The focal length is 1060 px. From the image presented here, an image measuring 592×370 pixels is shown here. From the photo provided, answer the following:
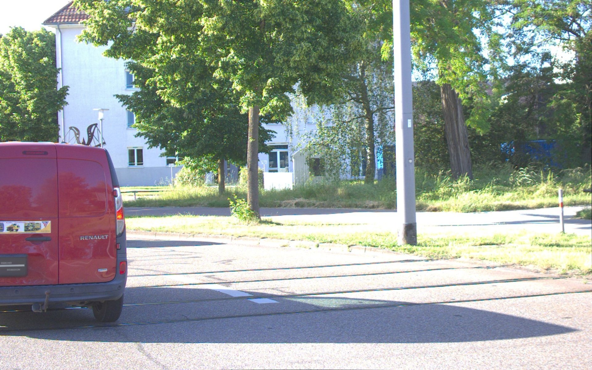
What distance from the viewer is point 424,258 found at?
17.1 metres

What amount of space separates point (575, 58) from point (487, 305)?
3152 centimetres

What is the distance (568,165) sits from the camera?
3904cm

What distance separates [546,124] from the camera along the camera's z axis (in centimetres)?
4245

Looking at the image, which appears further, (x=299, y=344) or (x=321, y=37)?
(x=321, y=37)

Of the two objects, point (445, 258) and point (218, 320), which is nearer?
point (218, 320)

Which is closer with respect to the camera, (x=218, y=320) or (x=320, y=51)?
(x=218, y=320)

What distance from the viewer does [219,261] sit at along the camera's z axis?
1690 centimetres

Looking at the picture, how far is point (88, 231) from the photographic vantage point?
942 cm

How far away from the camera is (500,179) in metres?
35.1

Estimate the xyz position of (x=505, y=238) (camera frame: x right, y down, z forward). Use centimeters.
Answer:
(395, 107, 1976)

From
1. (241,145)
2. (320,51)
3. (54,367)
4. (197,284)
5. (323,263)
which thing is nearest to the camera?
(54,367)

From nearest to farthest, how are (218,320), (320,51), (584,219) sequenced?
1. (218,320)
2. (320,51)
3. (584,219)

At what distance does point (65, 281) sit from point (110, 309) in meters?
0.80

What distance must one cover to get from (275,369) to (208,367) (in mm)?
582

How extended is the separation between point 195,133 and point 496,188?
14.7 metres

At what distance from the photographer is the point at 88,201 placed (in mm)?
9426

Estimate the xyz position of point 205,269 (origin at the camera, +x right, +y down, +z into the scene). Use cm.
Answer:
(-131, 130, 1574)

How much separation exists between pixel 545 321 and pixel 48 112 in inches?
939

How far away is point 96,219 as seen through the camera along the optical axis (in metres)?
9.47

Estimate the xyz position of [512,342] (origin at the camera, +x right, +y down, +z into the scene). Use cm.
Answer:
(186, 137, 903)

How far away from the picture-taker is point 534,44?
38.4 metres

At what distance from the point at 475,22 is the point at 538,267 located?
565 inches
